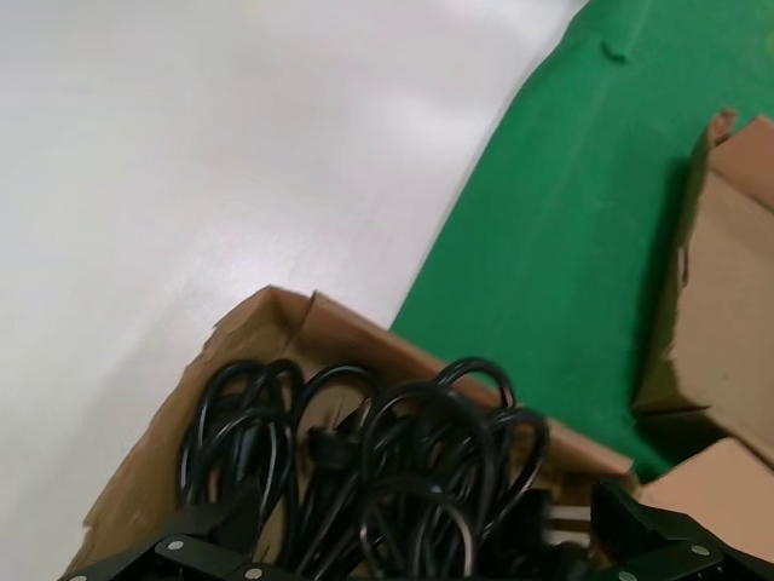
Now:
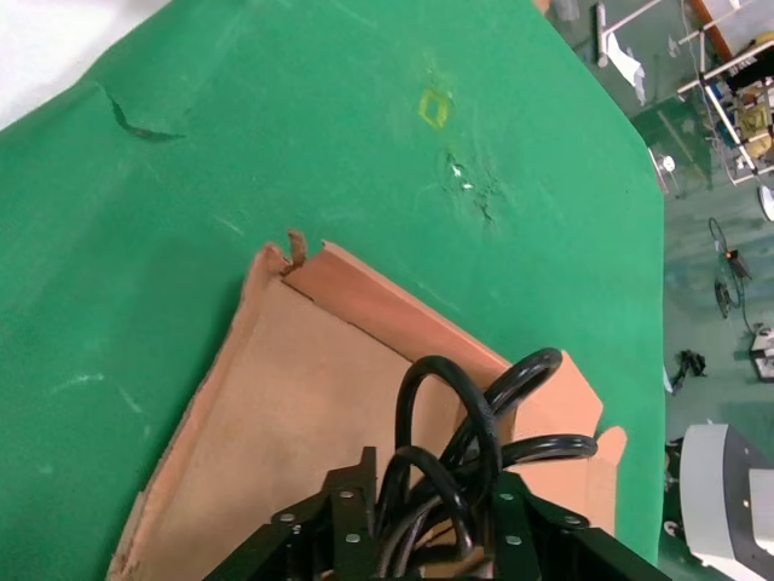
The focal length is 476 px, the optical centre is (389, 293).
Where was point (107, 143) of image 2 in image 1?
[600, 65]
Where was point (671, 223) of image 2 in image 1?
out of view
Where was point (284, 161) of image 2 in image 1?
[682, 84]
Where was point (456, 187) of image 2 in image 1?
out of view
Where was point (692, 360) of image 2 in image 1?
out of view
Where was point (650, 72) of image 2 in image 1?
out of view
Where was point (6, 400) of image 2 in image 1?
[571, 207]
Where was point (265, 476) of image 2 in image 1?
[710, 289]
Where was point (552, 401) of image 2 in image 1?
out of view
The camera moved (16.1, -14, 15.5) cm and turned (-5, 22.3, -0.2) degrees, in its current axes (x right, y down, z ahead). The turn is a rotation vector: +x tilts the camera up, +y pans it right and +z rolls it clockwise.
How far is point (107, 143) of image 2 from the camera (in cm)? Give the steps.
In image 1: (600, 65)
Lens distortion: small
With the camera's turn undone = (600, 65) rotated by (5, -22.3, 0.2) degrees = (408, 35)
Shift in x = 408 - 107 = 301 px
Pixels from centre = 408 - 389 = 19 px
Depth = (focal length * move right - pixels from centre * move ahead) / shift = (476 * 16.1 - 19 * 15.5) / 301 = (7663.6 - 294.5) / 301 = 7369.1 / 301 = 24.5 cm
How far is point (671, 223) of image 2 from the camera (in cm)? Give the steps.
In image 1: out of view, so can't triangulate
Depth by eye ~ 300.4 cm
